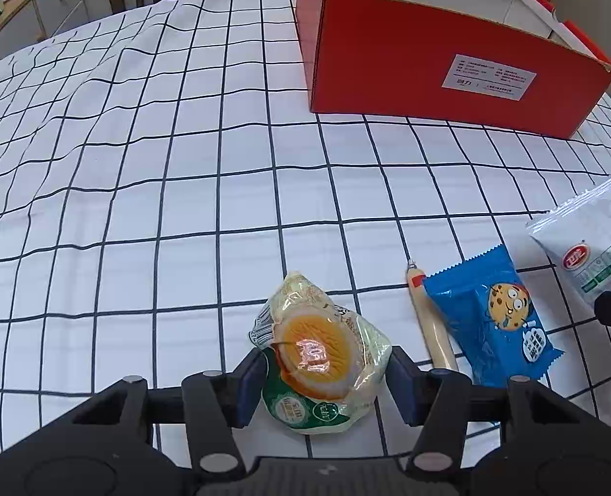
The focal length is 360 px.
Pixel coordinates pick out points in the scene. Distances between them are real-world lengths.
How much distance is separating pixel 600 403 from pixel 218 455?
0.25m

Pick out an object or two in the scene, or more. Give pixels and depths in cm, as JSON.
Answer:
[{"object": "thin sausage stick", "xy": [430, 324], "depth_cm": 18.9}, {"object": "blue cookie packet", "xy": [491, 313], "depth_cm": 15.7}, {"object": "checked white tablecloth", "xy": [160, 177], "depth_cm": 23.8}]

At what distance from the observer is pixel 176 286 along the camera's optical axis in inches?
7.85

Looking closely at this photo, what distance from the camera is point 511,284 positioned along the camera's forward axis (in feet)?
0.54

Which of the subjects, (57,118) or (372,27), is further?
(57,118)

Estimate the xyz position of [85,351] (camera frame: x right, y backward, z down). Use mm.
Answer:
(-126, -175, 57)

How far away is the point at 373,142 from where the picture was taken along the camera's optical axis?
267 mm

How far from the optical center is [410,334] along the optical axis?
19.3 cm

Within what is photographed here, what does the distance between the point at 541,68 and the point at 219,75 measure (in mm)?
278

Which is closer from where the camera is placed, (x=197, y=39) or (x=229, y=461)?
(x=229, y=461)

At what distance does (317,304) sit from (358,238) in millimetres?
91

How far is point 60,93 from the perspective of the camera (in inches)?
11.50

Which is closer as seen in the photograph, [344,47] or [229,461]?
[229,461]

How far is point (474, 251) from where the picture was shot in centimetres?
22.4

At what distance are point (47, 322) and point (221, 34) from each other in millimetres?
330

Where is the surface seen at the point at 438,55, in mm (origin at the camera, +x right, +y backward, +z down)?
(94, -225, -142)

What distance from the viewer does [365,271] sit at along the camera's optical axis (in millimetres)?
212

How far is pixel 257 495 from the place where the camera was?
50mm
